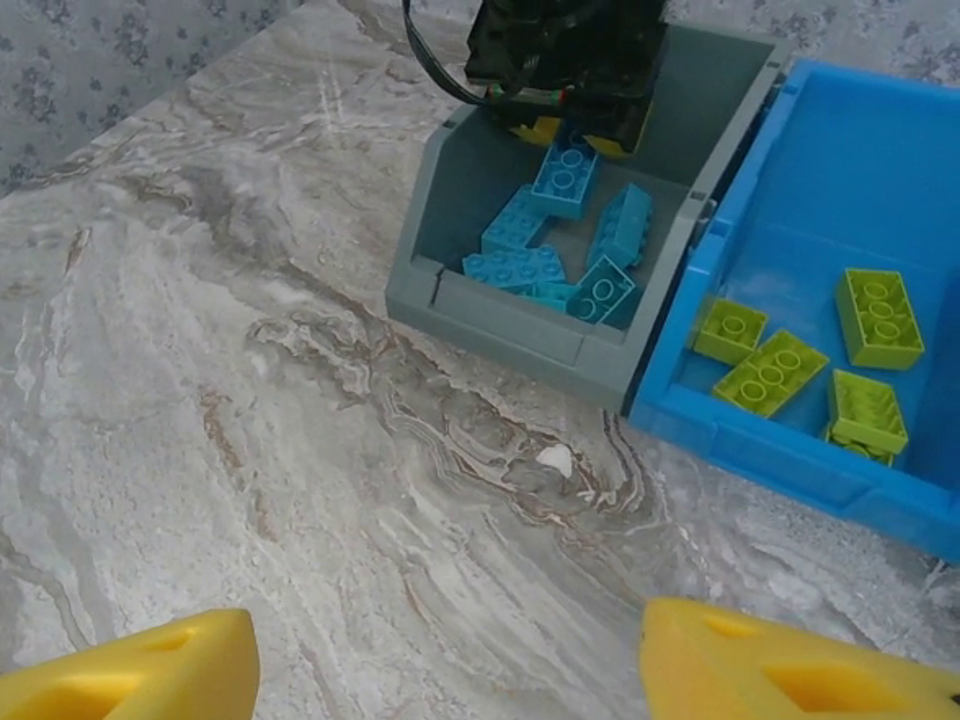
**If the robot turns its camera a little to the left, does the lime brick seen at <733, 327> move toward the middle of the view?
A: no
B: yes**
A

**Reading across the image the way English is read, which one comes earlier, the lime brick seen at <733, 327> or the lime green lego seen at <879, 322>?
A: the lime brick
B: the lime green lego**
A

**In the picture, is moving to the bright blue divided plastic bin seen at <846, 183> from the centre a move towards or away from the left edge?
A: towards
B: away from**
B

